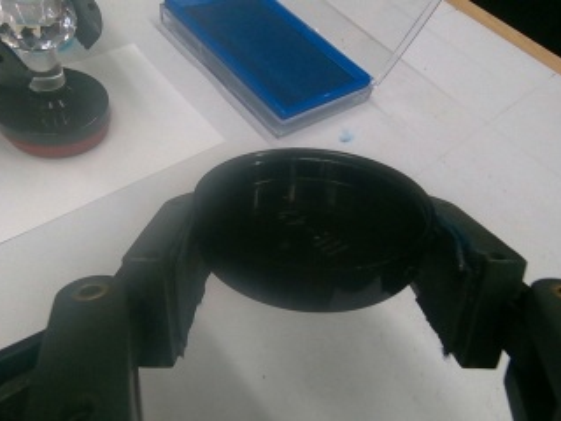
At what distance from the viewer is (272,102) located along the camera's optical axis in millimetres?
225

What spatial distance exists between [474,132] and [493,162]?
0.029m

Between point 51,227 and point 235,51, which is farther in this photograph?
point 235,51

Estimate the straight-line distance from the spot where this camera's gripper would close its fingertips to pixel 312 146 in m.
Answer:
0.129

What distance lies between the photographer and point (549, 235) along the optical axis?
233 mm

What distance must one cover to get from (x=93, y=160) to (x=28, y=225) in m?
0.045

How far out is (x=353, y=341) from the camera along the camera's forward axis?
166 millimetres

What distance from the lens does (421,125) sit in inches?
10.66

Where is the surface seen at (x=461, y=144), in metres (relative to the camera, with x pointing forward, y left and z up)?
(0.268, -0.127, 0.046)

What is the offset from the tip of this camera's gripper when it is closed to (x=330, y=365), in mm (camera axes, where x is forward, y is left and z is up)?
(45, -13, -58)

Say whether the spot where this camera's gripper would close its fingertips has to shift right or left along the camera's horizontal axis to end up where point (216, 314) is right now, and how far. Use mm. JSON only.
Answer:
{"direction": "left", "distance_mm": 34}

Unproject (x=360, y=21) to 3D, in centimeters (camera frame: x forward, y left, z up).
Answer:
(34.3, -7.2, 17.0)

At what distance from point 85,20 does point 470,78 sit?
297mm

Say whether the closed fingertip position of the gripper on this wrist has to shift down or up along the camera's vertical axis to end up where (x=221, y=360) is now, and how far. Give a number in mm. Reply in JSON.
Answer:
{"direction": "down", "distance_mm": 52}

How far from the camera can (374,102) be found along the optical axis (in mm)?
274

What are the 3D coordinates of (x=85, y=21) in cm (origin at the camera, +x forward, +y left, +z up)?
(17.0, 8.9, 8.5)

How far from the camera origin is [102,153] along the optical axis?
19.4 cm

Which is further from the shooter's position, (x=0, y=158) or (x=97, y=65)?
(x=97, y=65)

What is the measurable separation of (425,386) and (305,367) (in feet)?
0.171

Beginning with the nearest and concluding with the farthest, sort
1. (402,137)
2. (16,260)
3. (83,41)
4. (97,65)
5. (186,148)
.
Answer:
1. (16,260)
2. (83,41)
3. (186,148)
4. (97,65)
5. (402,137)

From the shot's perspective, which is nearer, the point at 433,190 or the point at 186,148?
the point at 186,148

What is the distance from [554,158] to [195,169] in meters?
0.261

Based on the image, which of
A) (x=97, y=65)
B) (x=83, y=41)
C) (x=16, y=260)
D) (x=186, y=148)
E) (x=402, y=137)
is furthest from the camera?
(x=402, y=137)

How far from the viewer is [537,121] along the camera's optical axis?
308 mm

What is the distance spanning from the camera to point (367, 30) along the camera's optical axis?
1.106 ft

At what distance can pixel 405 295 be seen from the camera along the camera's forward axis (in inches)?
7.29

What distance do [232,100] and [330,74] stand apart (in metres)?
0.070
